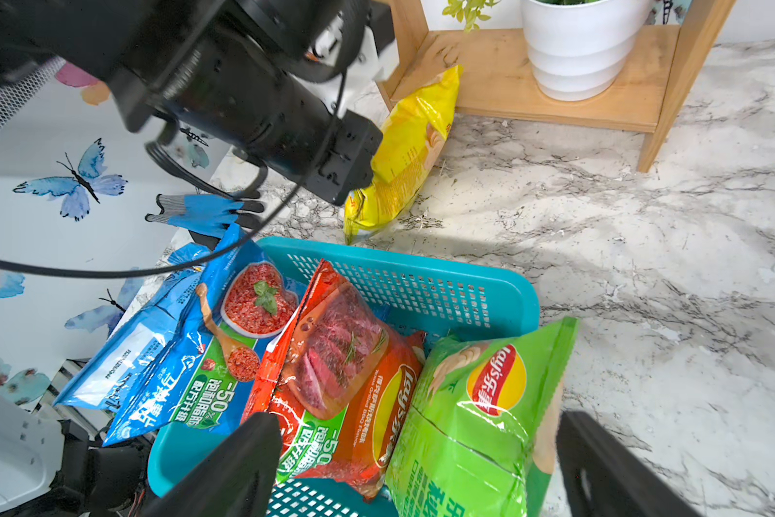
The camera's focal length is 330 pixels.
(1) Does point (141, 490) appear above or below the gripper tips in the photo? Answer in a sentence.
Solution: Point (141, 490) appears below the gripper tips in the photo.
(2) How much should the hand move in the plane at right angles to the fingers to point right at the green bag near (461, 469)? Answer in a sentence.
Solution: Lining up the fingers on the green bag means moving them 0.027 m right and 0.092 m down.
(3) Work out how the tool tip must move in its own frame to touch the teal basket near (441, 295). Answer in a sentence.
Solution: The hand-frame displacement from the fingertips to the teal basket near (441, 295) is 0.031 m right, 0.107 m down and 0.225 m forward.
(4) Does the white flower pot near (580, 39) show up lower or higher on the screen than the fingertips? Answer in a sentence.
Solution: In the picture, the white flower pot near (580, 39) appears higher than the fingertips.
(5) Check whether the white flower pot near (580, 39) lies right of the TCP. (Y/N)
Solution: Y.
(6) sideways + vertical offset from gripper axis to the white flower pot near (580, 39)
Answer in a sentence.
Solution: The alignment correction needed for the white flower pot near (580, 39) in the gripper's frame is 0.158 m right and 0.116 m up.
